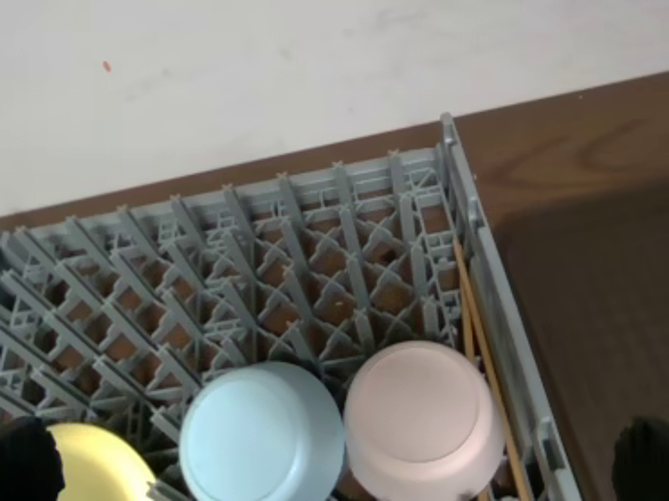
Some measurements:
The plain off-white wall at (291, 26) has a depth from the camera of 56.9 cm.
The camera sees pixel (523, 17) at a depth of 59.0 cm.
The estimated depth of pixel (390, 6) from the camera is 56.4 cm.
